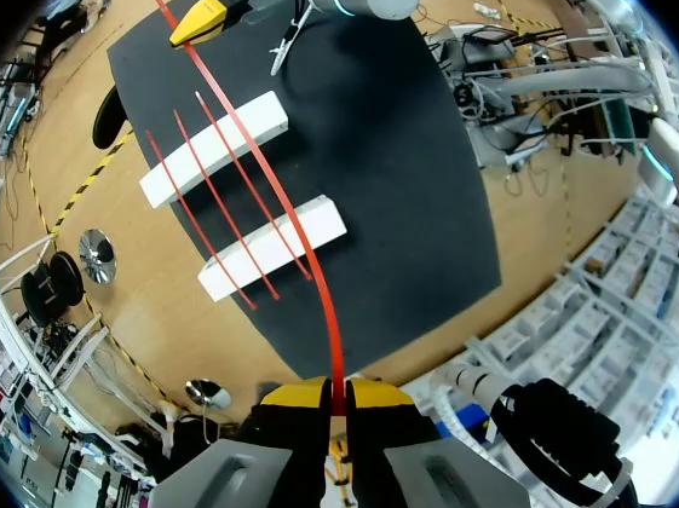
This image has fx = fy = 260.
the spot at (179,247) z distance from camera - 1.23 metres
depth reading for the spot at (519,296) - 1.87 metres
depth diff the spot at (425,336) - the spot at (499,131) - 0.75 metres
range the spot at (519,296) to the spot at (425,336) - 1.01 metres
